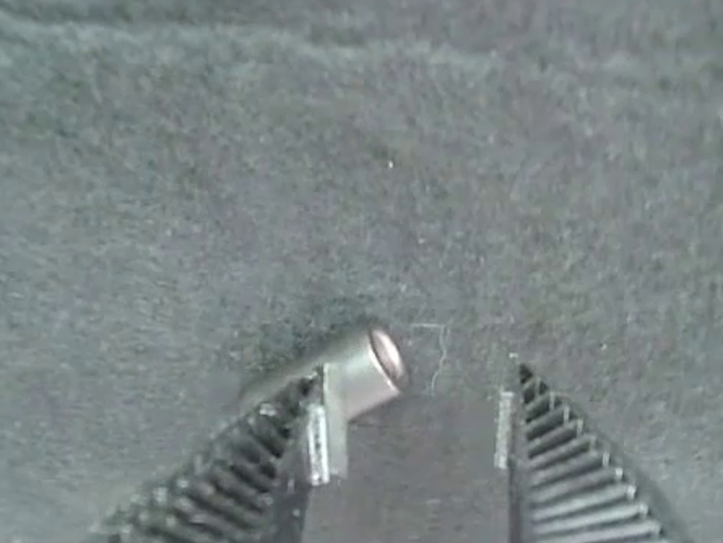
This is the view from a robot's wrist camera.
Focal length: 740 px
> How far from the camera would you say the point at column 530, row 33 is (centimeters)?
12.7 centimeters
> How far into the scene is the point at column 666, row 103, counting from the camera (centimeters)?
13.0 centimeters
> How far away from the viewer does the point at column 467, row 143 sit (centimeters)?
13.8 centimeters
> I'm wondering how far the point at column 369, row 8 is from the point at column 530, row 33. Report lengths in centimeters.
2.8 centimeters
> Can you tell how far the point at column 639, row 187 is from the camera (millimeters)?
138 millimeters
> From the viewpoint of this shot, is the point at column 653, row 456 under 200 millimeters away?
yes
